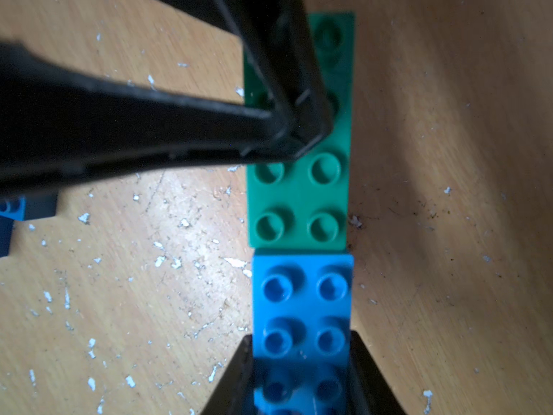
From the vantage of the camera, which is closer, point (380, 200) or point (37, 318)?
point (380, 200)

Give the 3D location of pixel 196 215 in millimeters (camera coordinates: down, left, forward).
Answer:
(5, 51, 160)

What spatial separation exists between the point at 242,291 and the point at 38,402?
17.6 centimetres

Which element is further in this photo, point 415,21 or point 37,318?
point 37,318

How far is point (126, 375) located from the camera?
178 mm

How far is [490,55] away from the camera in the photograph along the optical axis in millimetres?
131

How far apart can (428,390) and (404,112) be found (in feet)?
0.542

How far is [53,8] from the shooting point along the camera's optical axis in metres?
0.161

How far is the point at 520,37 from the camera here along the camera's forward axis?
0.128 m

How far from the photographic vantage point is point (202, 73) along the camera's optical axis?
152mm

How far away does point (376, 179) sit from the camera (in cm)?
14.4

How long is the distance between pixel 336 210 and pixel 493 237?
0.439ft

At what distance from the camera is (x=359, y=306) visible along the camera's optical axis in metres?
0.152

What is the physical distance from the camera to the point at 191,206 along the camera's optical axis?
16.0 cm

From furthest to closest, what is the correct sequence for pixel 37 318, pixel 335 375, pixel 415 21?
pixel 37 318 > pixel 415 21 > pixel 335 375

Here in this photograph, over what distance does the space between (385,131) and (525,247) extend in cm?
10.7

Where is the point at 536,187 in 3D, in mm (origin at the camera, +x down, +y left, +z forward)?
(-11, -154, 134)

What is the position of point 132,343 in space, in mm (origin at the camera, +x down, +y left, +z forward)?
(88, 100, 175)

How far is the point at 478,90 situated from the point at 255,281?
160 mm

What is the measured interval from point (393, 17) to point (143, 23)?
0.490 ft

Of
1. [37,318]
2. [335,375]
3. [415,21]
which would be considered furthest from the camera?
[37,318]

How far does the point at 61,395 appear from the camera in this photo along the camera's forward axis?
0.186 m
